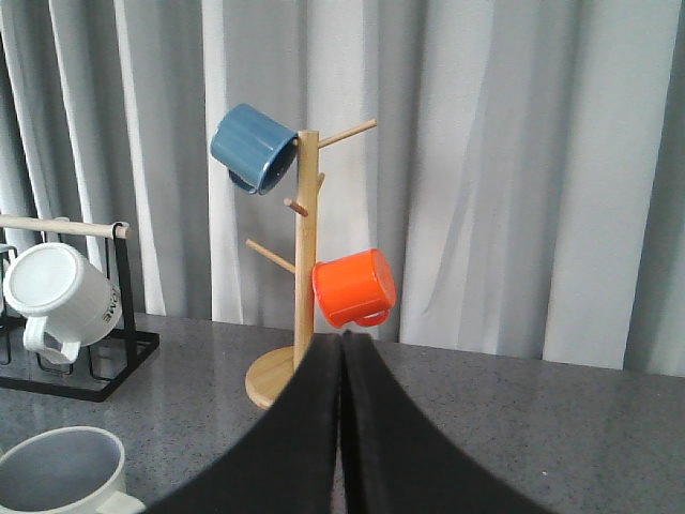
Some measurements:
required jaw opening for the blue mug (inches): 3.3
measured depth of the wooden mug tree (inches): 22.3
3D distance between the wooden mug tree near x=305, y=257 and the blue mug near x=253, y=147 (inches): 5.1
